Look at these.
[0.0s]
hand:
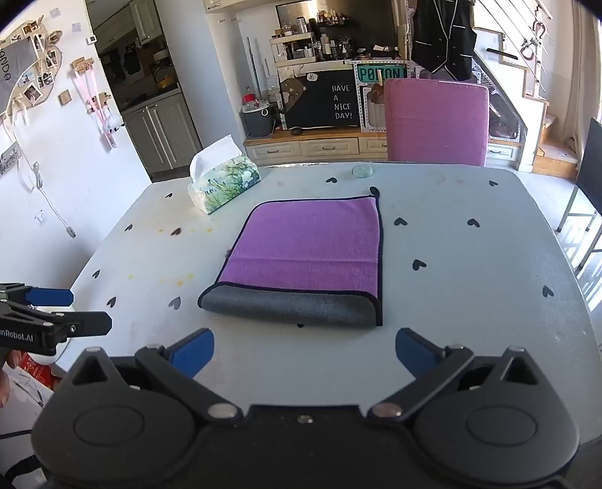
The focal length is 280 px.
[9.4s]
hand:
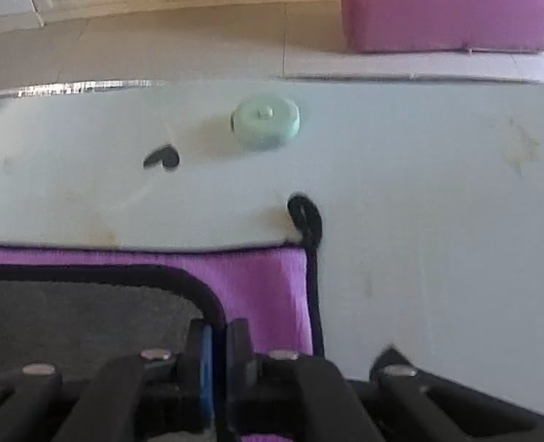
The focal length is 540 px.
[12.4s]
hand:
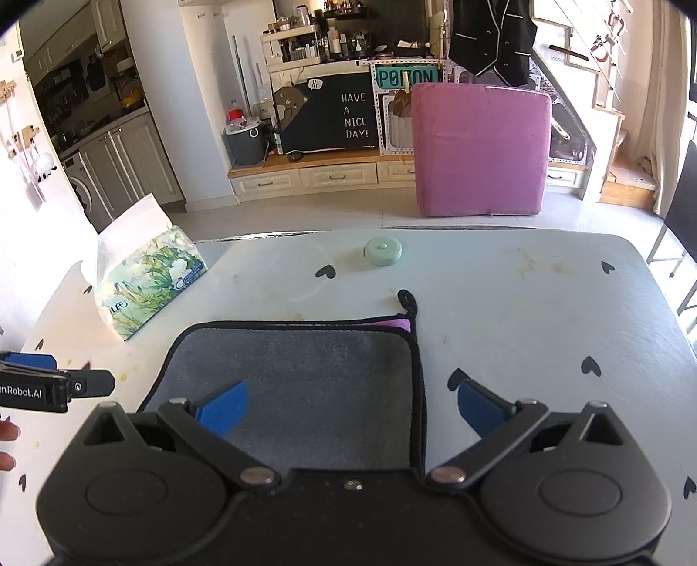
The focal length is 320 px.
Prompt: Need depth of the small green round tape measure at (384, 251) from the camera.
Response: 0.427 meters

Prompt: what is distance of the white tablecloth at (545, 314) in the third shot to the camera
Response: 0.342 meters

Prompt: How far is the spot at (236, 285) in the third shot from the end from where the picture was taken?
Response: 0.474 meters

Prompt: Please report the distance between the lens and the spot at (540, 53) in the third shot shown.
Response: 1.127 meters

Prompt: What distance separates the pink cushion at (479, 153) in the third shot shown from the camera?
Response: 1.444 meters

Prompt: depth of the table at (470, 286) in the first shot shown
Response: 0.402 meters

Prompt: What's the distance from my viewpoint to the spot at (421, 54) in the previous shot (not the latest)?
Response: 1.667 meters

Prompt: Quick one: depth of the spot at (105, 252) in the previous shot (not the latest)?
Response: 0.342 meters

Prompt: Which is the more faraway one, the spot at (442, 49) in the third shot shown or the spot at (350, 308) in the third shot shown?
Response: the spot at (442, 49) in the third shot shown

